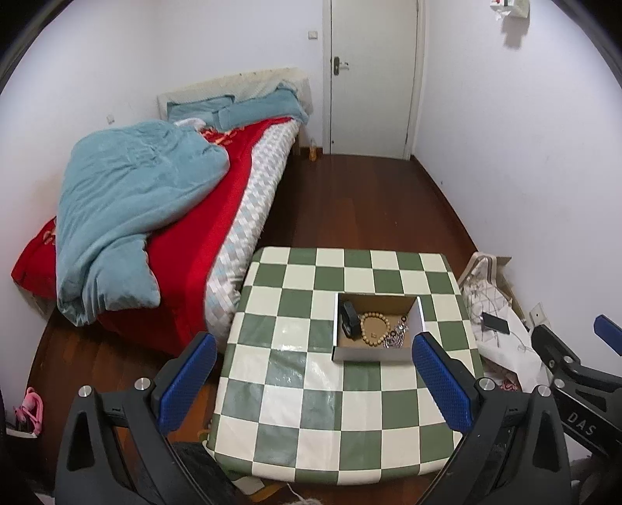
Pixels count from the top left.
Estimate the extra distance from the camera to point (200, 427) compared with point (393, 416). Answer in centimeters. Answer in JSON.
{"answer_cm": 31.5}

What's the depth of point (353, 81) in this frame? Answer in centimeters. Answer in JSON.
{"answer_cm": 166.8}

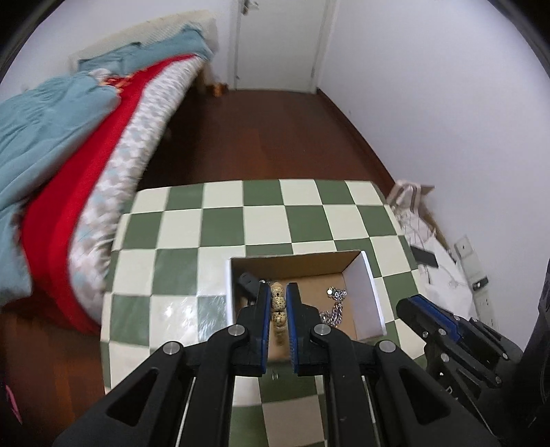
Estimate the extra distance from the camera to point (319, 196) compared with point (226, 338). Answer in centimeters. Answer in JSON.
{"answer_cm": 33.7}

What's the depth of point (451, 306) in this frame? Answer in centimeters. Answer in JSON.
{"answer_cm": 47.7}

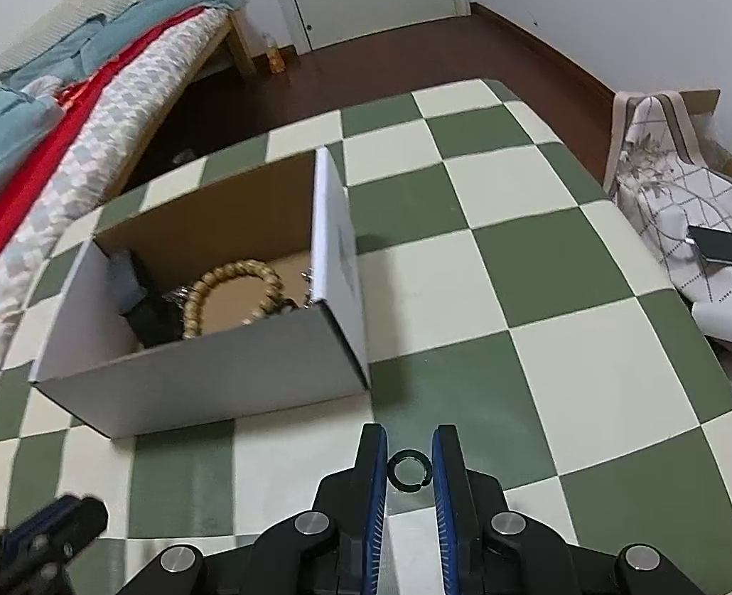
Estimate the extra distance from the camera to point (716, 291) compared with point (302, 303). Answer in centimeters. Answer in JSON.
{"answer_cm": 18.9}

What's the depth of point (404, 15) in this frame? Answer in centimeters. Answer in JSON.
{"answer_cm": 190.7}

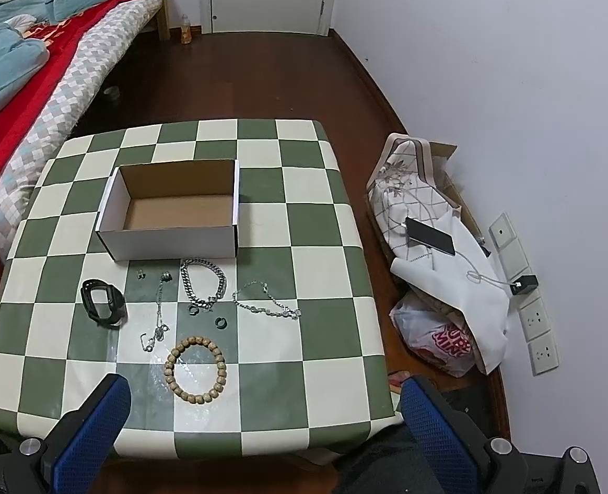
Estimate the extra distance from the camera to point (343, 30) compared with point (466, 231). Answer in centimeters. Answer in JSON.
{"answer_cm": 96.8}

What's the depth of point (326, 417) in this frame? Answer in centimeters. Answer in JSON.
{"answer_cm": 32.4}

